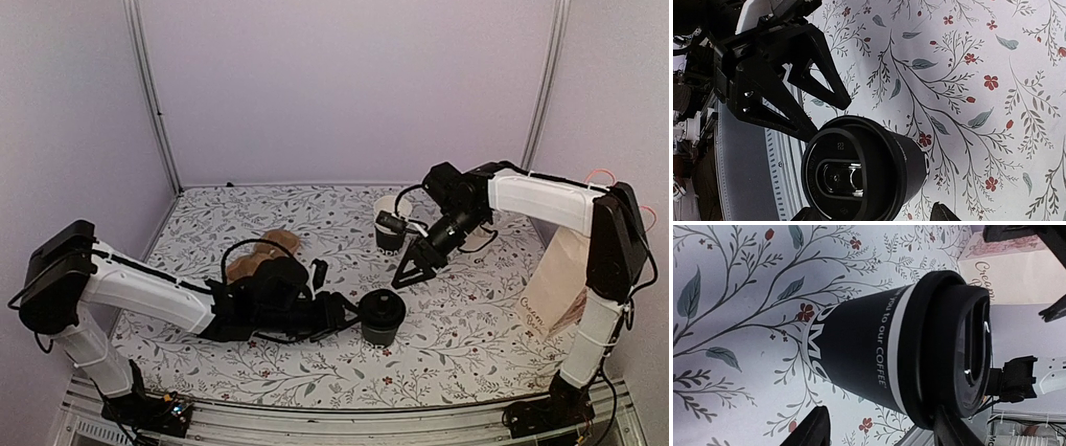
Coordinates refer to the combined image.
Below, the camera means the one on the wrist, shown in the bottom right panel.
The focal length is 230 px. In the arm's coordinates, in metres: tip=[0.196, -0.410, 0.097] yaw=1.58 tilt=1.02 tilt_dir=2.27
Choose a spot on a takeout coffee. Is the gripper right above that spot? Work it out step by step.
Takeout coffee: at (870, 353)
Where the gripper would land: (784, 383)
Gap right in the image ~ 0.003 m
Gap up in the image ~ 0.029 m
Image right, in the arm's axes = (cos(yaw), sin(yaw)) = (cos(1.58), sin(1.58)) = (-0.009, 1.000)
Image up, in the arm's axes = (-sin(yaw), cos(yaw)) = (-1.000, -0.009)
Move = gap right * image right + gap up * image up = 0.003 * (-0.009, 1.000) + 0.029 * (-1.000, -0.009) = (-0.029, 0.003) m
Goal = tip + move = (0.196, -0.410) + (-0.029, 0.003) = (0.167, -0.407) m
Distance to move = sqrt((-0.029)**2 + 0.003**2) = 0.029 m
Lined up (within 0.02 m)? 0.029 >= 0.02, so no
